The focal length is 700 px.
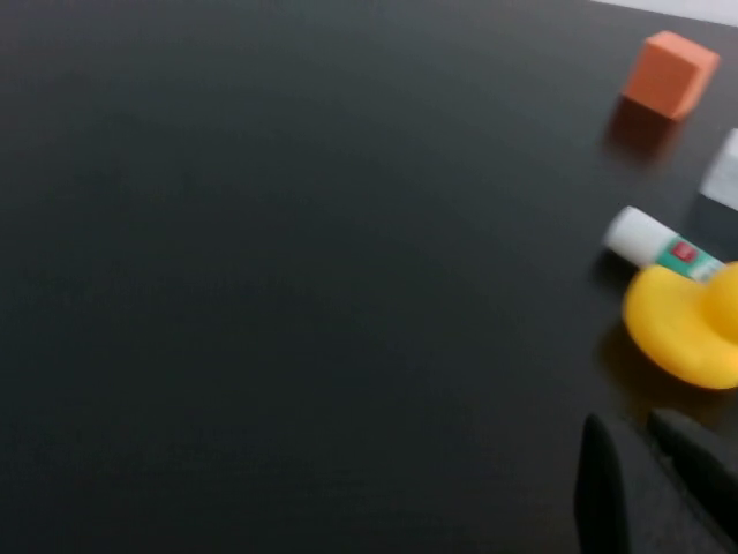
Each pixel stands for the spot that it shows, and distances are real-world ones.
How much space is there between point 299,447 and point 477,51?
13.66 inches

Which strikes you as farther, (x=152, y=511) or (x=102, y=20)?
(x=102, y=20)

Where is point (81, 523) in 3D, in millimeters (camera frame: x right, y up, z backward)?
(-68, -56, -165)

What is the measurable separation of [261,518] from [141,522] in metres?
0.028

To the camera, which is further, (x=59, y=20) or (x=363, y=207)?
(x=59, y=20)

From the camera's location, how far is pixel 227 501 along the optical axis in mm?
178

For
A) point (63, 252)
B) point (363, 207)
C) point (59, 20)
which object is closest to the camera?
point (63, 252)

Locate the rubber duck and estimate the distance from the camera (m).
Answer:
[690, 328], 0.245 m

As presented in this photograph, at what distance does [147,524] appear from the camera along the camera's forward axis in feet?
0.553

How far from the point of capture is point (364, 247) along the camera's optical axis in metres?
0.271

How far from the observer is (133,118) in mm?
304

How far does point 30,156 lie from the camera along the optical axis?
0.266m

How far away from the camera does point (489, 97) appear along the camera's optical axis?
0.410 metres

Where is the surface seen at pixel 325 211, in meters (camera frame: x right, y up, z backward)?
(-0.019, 0.029, -0.284)

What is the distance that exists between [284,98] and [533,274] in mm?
155

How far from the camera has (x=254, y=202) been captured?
278 mm

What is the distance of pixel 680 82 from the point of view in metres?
0.433

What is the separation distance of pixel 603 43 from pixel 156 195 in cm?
40.4
